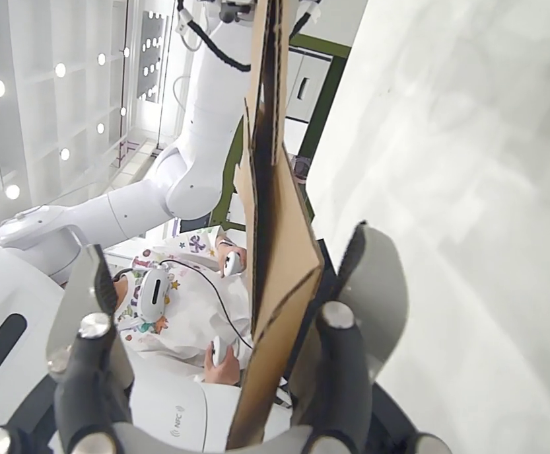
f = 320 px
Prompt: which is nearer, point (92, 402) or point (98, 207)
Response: Should be point (92, 402).

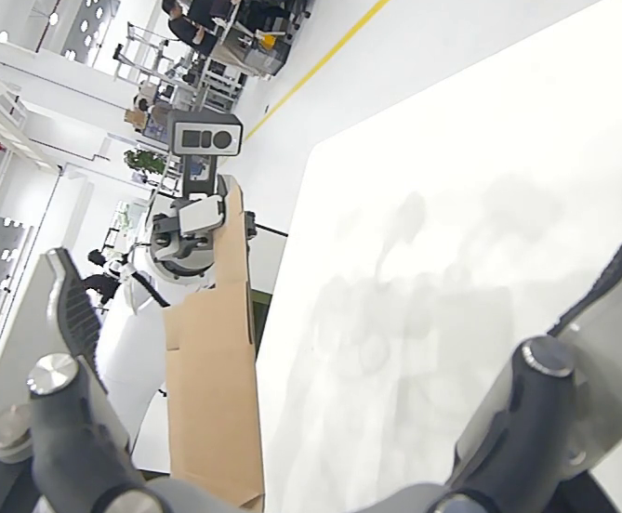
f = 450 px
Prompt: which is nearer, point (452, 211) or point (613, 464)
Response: Should be point (613, 464).

